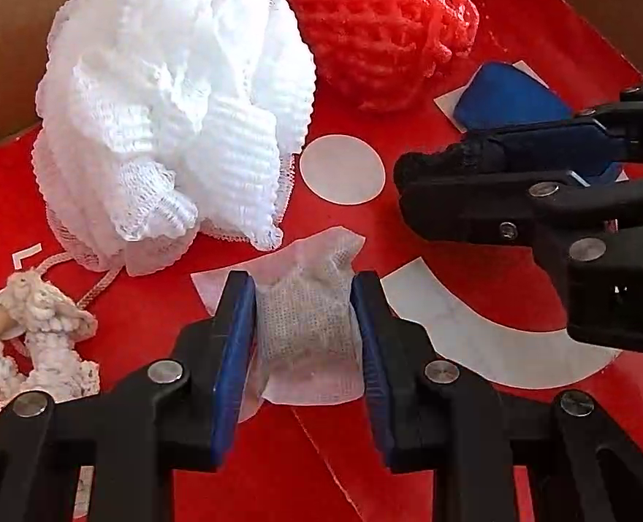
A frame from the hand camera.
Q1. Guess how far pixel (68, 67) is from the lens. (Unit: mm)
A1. 94

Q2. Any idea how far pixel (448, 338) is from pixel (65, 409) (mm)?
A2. 109

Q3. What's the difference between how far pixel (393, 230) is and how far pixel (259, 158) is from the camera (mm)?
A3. 42

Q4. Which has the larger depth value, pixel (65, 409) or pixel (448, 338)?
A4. pixel (448, 338)

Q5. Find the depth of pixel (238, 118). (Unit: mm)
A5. 105

